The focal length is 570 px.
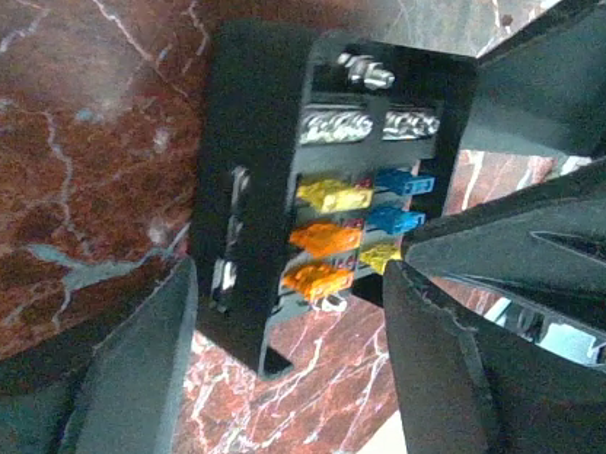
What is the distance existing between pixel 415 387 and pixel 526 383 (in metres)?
0.041

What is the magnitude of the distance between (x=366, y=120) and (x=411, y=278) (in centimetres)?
4.7

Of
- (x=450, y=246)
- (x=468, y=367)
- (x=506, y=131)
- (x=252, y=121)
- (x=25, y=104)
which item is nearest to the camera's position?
(x=468, y=367)

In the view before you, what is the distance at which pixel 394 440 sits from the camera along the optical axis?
1.060 feet

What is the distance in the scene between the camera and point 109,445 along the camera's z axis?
8.7 centimetres

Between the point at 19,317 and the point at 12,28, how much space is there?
0.200 ft

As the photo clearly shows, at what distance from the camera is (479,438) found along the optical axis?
0.079m

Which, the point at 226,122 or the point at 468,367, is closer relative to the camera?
the point at 468,367

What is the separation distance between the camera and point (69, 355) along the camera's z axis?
3.31 inches

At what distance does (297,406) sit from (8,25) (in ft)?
0.574

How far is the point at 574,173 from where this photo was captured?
14.0 centimetres

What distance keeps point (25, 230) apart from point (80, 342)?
0.131 feet

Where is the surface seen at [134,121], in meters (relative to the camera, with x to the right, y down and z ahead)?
(-0.038, -0.024, 0.128)

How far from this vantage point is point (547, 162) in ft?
1.219

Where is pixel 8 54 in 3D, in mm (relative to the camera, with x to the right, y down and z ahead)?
(-55, -32, 102)

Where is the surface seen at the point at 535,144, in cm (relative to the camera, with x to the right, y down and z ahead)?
(8.5, -3.0, 20.9)

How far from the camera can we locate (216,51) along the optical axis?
0.136 metres

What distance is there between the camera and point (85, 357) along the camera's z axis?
0.084 metres

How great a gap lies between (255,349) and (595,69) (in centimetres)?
14.2

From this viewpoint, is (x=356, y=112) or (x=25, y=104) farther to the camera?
(x=356, y=112)

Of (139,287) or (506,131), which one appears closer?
(139,287)

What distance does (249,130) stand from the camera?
0.131 meters

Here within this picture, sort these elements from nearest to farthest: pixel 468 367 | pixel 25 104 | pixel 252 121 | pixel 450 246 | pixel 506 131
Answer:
pixel 468 367
pixel 25 104
pixel 252 121
pixel 450 246
pixel 506 131
